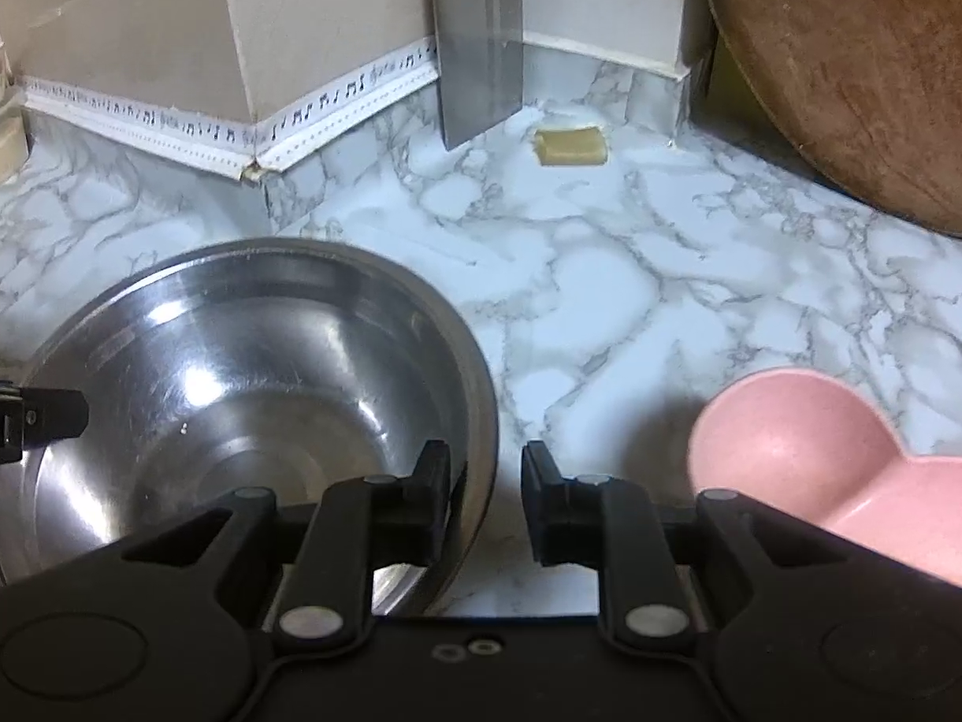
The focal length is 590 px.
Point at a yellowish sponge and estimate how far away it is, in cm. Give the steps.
Location: (570, 147)
Edges: (533, 145), (607, 145)
Size in pixels = 607 - 533 = 74 px
Real size ~ 4.9 cm
Distance from the camera = focal length * real size / size in pixels = 590 * 4.9 / 74 = 39.1 cm
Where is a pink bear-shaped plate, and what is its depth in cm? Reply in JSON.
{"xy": [893, 490], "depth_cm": 14.7}
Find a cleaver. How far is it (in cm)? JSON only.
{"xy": [480, 17], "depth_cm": 36.0}
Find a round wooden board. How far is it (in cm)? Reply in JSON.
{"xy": [917, 1], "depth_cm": 24.3}
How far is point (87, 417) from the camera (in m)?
0.165
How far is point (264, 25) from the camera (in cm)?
24.6
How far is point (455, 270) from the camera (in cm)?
29.9
